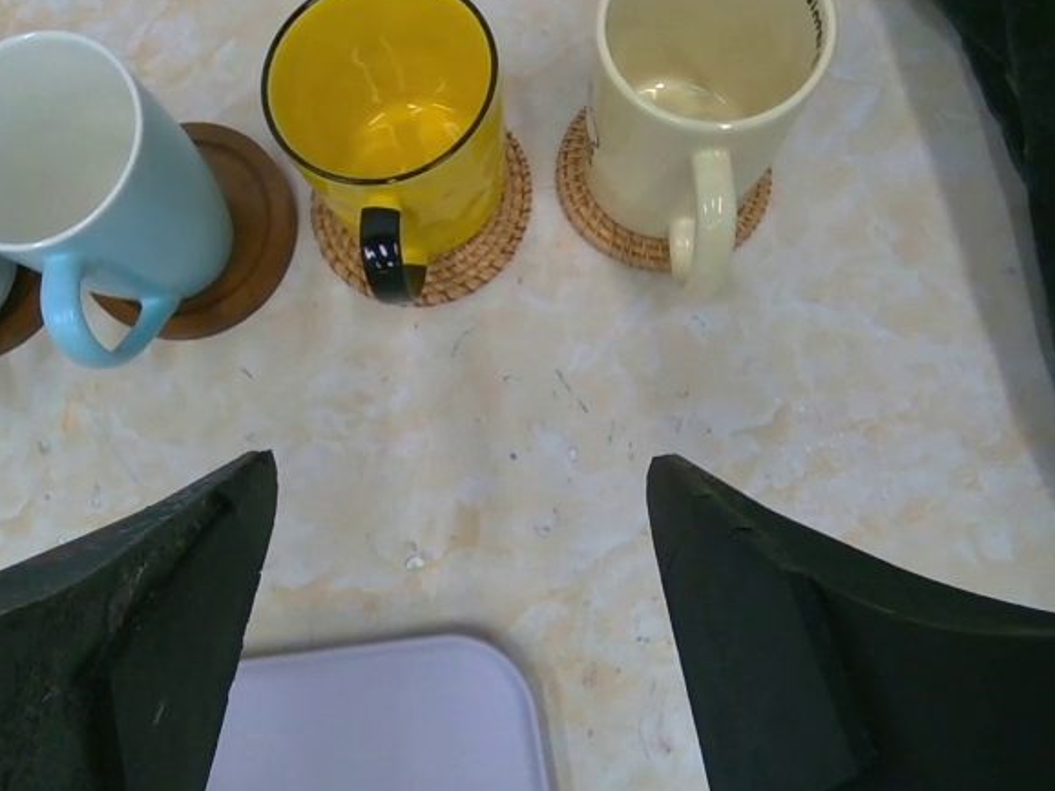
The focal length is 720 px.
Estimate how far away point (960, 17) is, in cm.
31.8
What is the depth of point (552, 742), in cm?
29.2
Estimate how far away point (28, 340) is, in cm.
35.3
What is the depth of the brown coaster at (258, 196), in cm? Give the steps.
Real size ≈ 9.7 cm
Edge pixels: (223, 328), (245, 136)
Apparent size = sqrt((245 - 223)^2 + (328 - 136)^2) = 193 px
Depth = focal length * real size / apparent size = 720 * 9.7 / 193 = 36.2 cm
